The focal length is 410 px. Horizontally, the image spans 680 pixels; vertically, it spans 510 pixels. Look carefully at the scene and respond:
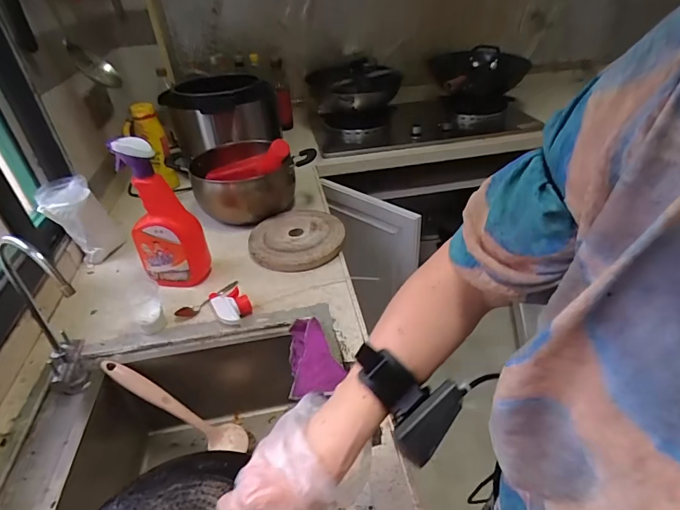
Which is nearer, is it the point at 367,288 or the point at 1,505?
the point at 1,505

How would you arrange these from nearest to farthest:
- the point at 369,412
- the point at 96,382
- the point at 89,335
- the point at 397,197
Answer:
the point at 369,412, the point at 96,382, the point at 89,335, the point at 397,197

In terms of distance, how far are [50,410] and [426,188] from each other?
128.0 centimetres

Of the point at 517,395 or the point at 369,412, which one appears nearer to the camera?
the point at 517,395

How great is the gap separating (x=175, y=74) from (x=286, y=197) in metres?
0.894

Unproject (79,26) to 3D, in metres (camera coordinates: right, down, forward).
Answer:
(-0.767, -0.674, 1.216)

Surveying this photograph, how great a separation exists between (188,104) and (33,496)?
0.947 metres

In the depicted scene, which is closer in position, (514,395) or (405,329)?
(514,395)

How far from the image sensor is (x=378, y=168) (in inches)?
54.15

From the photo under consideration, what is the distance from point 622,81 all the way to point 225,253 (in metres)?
0.789

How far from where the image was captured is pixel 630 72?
220 millimetres

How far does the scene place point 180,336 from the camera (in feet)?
2.316

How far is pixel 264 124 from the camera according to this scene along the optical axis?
4.034 feet

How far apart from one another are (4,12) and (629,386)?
3.629 ft

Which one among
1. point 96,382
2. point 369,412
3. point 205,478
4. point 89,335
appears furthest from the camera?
point 89,335

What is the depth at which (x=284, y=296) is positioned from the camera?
78.1 centimetres

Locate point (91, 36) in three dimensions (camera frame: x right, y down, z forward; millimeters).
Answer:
(-763, -672, 1268)

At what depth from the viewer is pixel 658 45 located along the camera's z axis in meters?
0.205

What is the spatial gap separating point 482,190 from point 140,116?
3.436ft

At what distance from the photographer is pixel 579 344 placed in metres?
0.248

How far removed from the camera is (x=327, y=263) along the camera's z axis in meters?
0.845

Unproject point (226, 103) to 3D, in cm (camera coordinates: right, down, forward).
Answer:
(-30.9, -41.2, 112.2)

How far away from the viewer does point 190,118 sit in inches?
44.96
